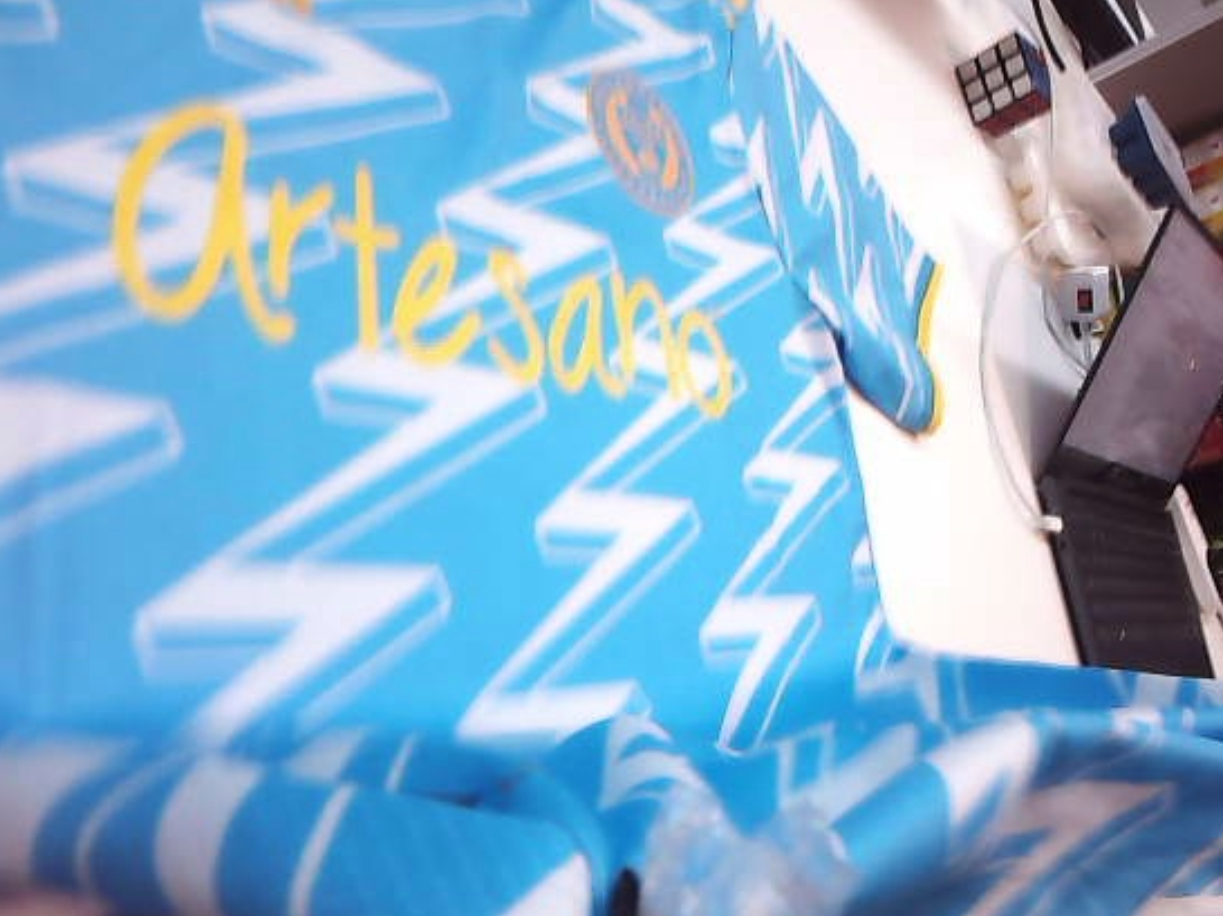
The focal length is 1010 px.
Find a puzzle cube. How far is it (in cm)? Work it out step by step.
Pixel: (1000, 77)
Endpoints: (989, 48), (1024, 123)
Size in pixels = sqrt((1024 - 989)^2 + (123 - 48)^2) = 83 px
Real size ≈ 7.0 cm
Depth = focal length * real size / size in pixels = 1010 * 7.0 / 83 = 85.2 cm
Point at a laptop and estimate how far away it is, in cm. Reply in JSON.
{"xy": [1145, 408], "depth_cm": 81.7}
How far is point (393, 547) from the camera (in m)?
0.314
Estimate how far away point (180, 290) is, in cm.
28.6
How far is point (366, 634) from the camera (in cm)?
29.7
